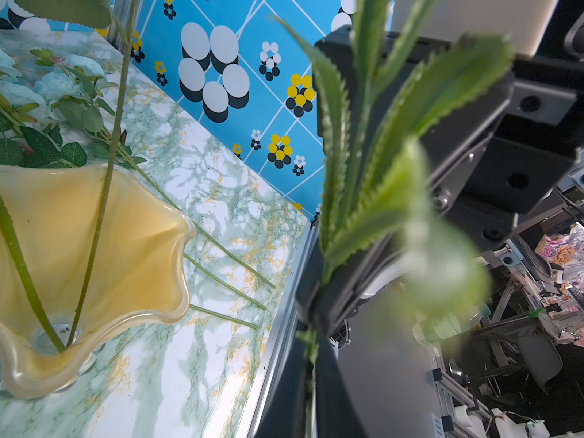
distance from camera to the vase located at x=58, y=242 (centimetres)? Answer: approx. 22.2cm
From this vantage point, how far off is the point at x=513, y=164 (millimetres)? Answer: approx. 87mm
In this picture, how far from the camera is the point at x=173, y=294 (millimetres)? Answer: approx. 199mm
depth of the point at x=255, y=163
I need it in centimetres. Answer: approx. 79.2cm
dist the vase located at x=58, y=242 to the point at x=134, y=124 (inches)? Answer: approx. 16.5in
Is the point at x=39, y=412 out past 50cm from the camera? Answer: no
